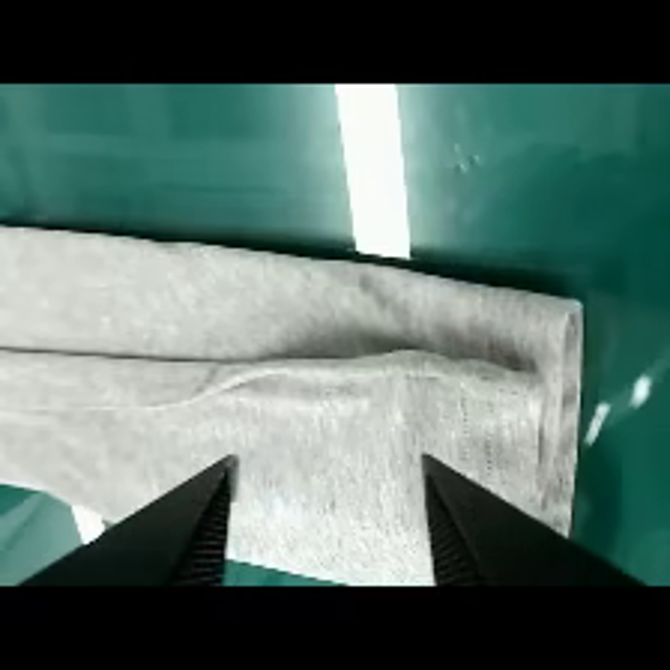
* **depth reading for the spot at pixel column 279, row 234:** 0.23 m.
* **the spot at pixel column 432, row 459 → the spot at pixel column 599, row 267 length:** 0.08 m.
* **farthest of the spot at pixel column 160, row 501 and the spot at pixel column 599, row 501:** The spot at pixel column 599, row 501.
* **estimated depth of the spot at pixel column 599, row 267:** 0.20 m.
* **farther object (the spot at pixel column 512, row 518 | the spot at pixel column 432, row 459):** The spot at pixel column 432, row 459.
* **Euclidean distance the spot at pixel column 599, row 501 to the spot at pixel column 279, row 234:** 0.14 m.
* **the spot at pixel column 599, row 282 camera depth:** 0.20 m.
